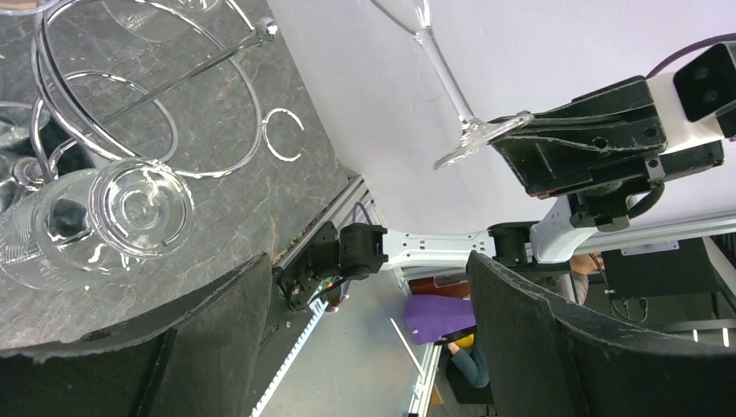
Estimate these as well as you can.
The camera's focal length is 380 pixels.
- depth to the spot at column 384, row 316 (meters): 0.876
- depth to the spot at column 112, row 303 (meters): 0.390
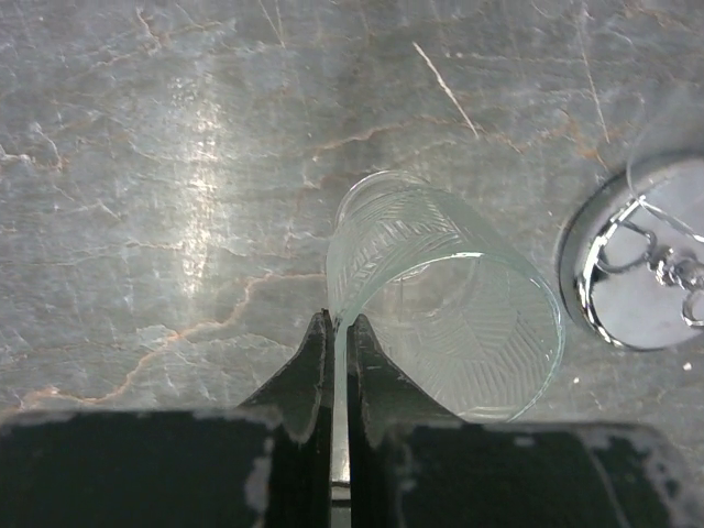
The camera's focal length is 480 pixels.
- depth to the spot at column 595, row 392 (meters): 0.390
- depth to the spot at column 185, row 222 (meters): 0.296
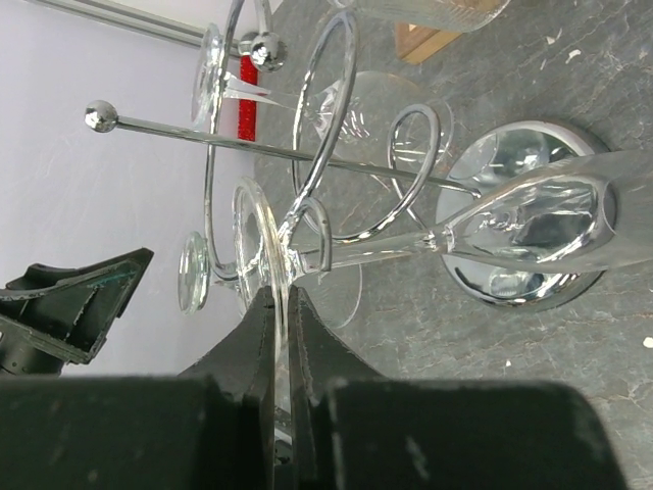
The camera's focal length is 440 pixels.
- depth to the spot at column 570, row 366 (meters): 0.316
- depth to the spot at column 33, row 143 (meters): 0.707
